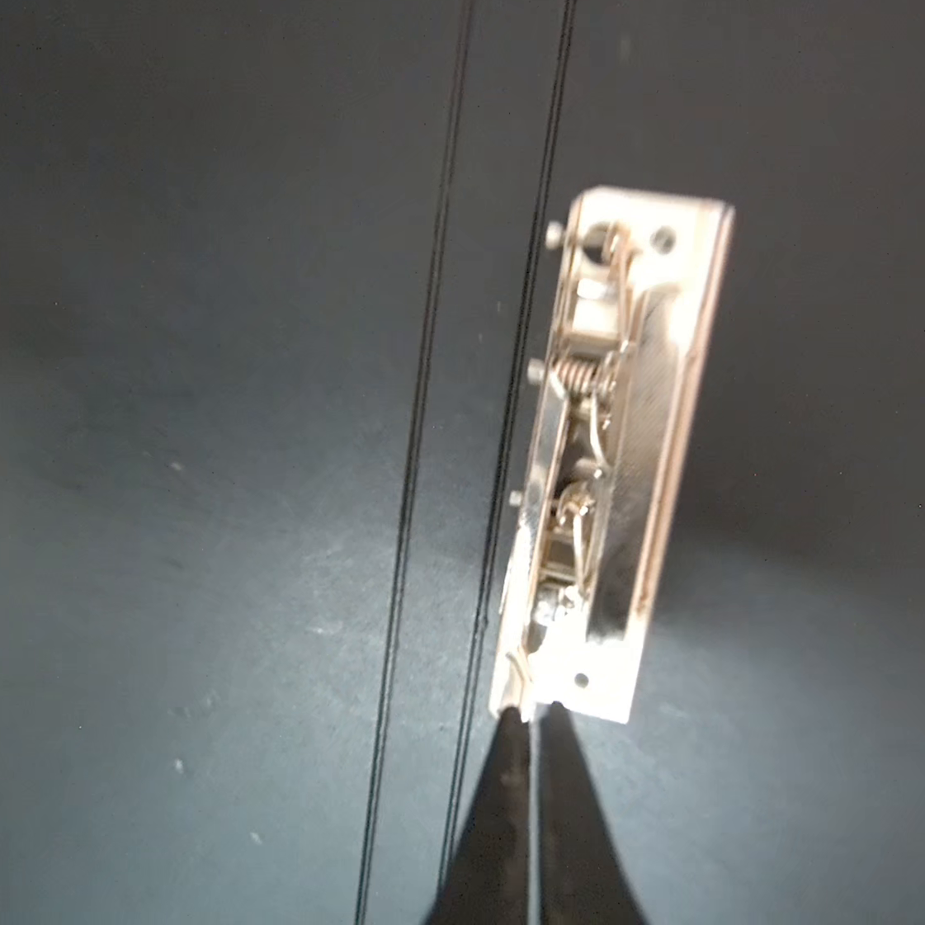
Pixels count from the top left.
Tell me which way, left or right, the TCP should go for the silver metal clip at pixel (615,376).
Right.
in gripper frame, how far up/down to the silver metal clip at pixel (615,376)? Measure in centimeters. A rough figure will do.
Move 5 centimeters up.
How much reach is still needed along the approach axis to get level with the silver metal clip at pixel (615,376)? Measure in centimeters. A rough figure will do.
Estimated 4 centimeters.
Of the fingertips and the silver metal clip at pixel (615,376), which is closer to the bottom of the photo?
The fingertips are nearer the bottom of the photo than the silver metal clip at pixel (615,376).
